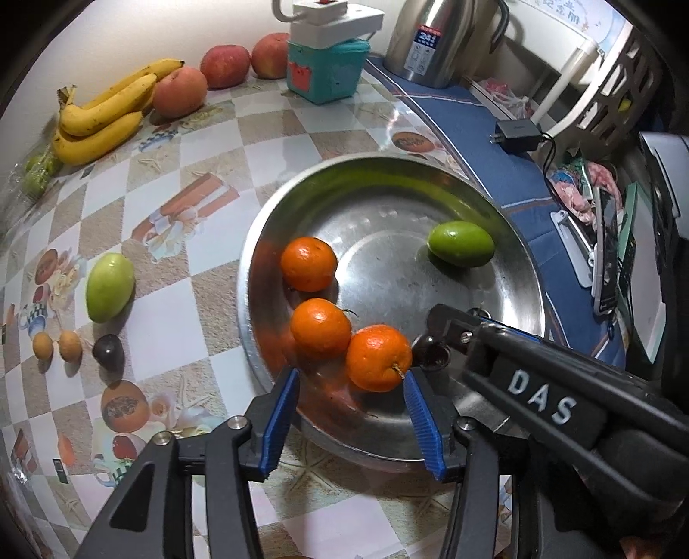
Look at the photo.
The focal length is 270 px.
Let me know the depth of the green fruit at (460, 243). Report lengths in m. About 0.186 metres.
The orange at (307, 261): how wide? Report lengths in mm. About 35 millimetres.
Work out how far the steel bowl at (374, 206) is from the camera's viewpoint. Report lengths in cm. About 21.3 centimetres.
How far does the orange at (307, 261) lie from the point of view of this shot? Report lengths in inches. About 6.2 inches.
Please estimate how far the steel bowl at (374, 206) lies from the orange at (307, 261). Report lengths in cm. About 9.1 centimetres.
